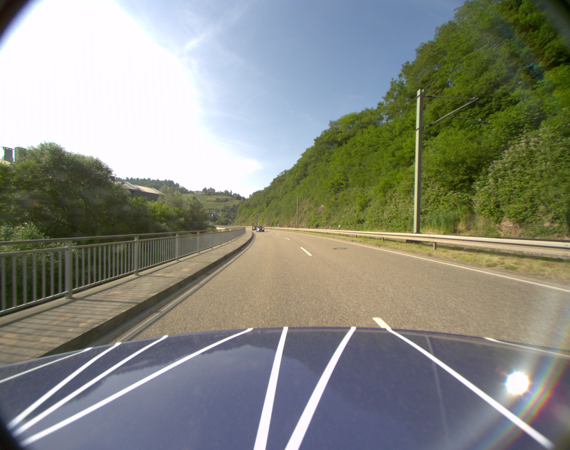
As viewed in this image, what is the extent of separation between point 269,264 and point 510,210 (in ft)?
48.4

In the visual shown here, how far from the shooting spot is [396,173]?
87.7ft

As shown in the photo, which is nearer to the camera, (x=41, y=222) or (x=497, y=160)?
(x=497, y=160)

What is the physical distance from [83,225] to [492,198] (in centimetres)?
4173

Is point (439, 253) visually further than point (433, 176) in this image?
No

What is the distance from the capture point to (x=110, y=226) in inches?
960

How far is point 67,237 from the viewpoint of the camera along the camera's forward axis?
21576 millimetres

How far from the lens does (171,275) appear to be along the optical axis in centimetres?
655

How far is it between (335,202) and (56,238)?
43.0 m

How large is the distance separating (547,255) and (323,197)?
4855cm

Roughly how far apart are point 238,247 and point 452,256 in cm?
1214

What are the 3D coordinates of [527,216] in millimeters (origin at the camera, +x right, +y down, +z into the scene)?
(13759, -626, 11437)

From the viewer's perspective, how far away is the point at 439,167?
1723cm

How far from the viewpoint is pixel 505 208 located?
42.5 feet

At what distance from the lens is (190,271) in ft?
23.7

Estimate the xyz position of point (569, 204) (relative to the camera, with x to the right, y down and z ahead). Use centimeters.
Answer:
(1352, -106, 956)

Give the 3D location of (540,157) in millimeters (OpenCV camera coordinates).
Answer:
(14812, -4064, 11671)

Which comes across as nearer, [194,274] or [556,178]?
[194,274]

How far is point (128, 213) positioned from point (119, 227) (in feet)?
6.75

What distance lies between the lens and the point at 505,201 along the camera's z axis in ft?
42.0

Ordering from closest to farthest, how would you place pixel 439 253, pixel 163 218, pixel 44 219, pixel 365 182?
pixel 439 253
pixel 44 219
pixel 365 182
pixel 163 218

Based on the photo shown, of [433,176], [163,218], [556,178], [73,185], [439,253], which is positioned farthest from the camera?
[163,218]

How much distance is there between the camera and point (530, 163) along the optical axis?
12.4 meters
